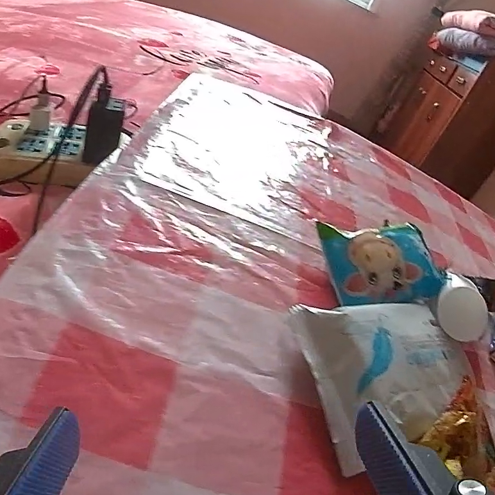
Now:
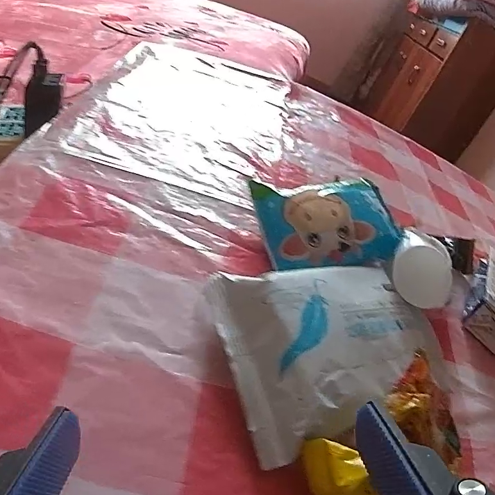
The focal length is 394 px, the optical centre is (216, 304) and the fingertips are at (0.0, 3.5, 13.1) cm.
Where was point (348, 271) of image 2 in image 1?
[401, 307]
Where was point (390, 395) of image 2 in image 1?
[444, 413]
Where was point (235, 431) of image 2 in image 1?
[320, 444]
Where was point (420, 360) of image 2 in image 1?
[467, 385]
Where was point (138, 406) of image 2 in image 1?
[238, 421]
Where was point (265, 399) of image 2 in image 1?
[345, 416]
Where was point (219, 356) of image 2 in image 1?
[305, 379]
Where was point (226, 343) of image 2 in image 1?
[312, 368]
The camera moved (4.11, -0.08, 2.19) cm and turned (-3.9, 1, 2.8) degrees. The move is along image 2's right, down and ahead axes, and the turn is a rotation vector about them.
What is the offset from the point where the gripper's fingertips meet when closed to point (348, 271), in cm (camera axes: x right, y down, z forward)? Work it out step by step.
In image 1: (401, 307)
Lens distortion: too large to triangulate
Depth by eye ≈ 21.4 cm
Right of the camera ≈ 7.4 cm
Down from the camera ≈ -1.9 cm
From the fingertips = (right, down, depth) − fingertips = (7.4, -1.9, 21.4) − (0.0, 3.5, 13.1) = (7.4, -5.4, 8.3) cm
If I closed now, would that point be between the fingertips? no
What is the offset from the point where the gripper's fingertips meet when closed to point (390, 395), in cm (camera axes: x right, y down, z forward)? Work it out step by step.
In image 1: (444, 413)
Lens distortion: too large to triangulate
Depth by eye ≈ 15.5 cm
Right of the camera ≈ 7.5 cm
Down from the camera ≈ 4.0 cm
From the fingertips = (right, down, depth) − fingertips = (7.5, 4.0, 15.5) − (0.0, 3.5, 13.1) = (7.5, 0.5, 2.4) cm
If I closed now, would that point be between the fingertips? no
